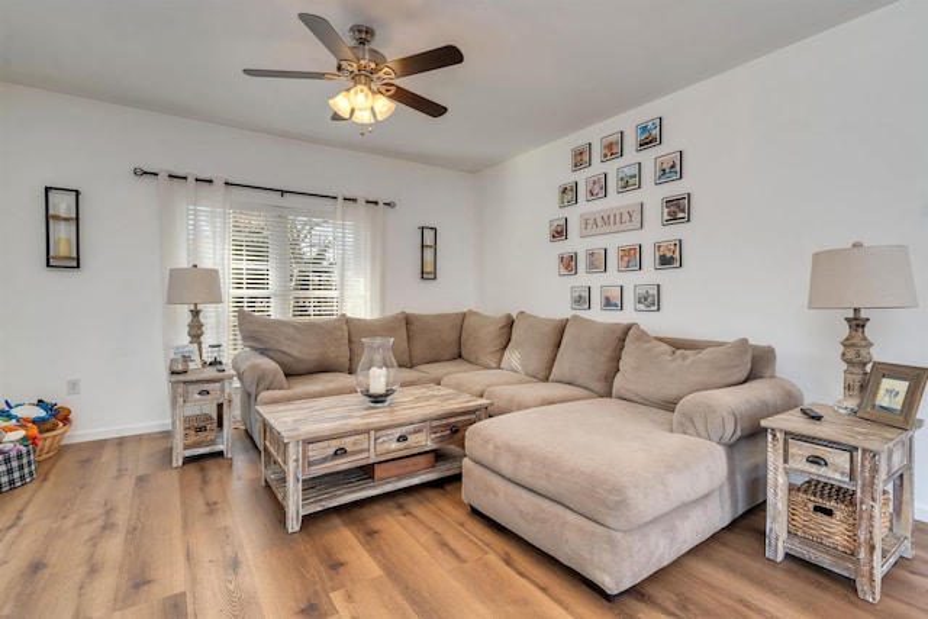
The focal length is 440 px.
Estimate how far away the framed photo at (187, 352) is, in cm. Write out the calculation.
Endpoints: (171, 356), (199, 356)
Actual size ≈ 19.2 cm
Size in the image = 199 − 171 = 28 px
Distance from the camera = focal length × actual size ÷ size in the image = 440 × 19.2 ÷ 28 = 301.7 cm
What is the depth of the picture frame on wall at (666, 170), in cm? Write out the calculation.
Endpoints: (668, 153), (668, 183)
Actual size ≈ 20.8 cm
Size in the image = 183 − 153 = 30 px
Distance from the camera = focal length × actual size ÷ size in the image = 440 × 20.8 ÷ 30 = 305.1 cm
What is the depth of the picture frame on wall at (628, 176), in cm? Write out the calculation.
Endpoints: (628, 164), (628, 191)
Actual size ≈ 20.9 cm
Size in the image = 191 − 164 = 27 px
Distance from the camera = focal length × actual size ÷ size in the image = 440 × 20.9 ÷ 27 = 340.6 cm
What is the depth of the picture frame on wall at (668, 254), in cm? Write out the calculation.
Endpoints: (668, 240), (668, 269)
Actual size ≈ 20.6 cm
Size in the image = 269 − 240 = 29 px
Distance from the camera = focal length × actual size ÷ size in the image = 440 × 20.6 ÷ 29 = 312.6 cm
